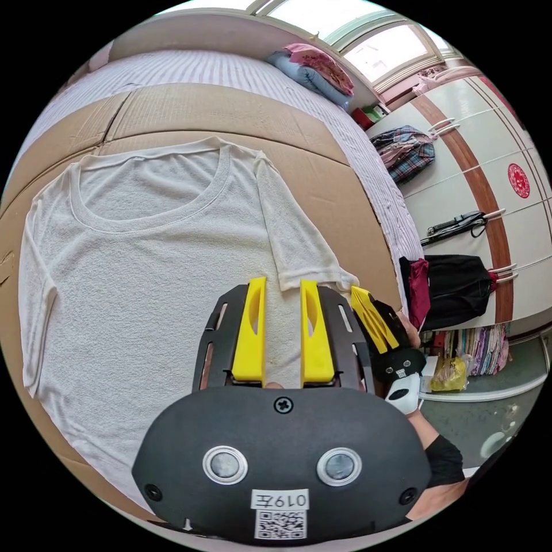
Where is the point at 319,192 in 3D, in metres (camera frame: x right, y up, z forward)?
(0.120, 0.252, 0.420)

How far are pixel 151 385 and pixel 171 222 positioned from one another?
24.7 cm

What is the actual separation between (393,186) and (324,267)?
4.519ft

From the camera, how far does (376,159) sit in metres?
1.023

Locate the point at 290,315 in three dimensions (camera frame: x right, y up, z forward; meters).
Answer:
(0.022, -0.064, 0.292)

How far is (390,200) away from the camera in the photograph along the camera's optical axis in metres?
0.888

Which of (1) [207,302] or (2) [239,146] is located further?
(2) [239,146]

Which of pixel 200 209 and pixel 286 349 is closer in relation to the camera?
pixel 200 209

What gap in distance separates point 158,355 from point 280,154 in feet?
1.743

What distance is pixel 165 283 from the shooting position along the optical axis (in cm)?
19.9

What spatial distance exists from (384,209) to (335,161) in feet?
1.509

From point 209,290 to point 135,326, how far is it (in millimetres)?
124

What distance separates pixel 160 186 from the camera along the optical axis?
0.681ft

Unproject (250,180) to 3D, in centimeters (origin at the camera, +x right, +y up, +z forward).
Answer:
(-5.6, 20.8, 30.0)

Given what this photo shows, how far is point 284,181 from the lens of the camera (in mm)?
360

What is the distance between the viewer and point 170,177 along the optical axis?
0.715 feet

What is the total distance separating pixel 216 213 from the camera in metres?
0.254

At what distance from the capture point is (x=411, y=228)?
981 millimetres

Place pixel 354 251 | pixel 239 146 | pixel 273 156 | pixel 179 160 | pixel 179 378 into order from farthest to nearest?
1. pixel 354 251
2. pixel 273 156
3. pixel 239 146
4. pixel 179 160
5. pixel 179 378

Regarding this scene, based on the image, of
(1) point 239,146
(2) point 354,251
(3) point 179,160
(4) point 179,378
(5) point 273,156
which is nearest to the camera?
(4) point 179,378

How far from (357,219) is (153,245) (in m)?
0.576

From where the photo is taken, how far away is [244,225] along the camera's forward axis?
27.7cm

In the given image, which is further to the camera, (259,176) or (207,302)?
(259,176)
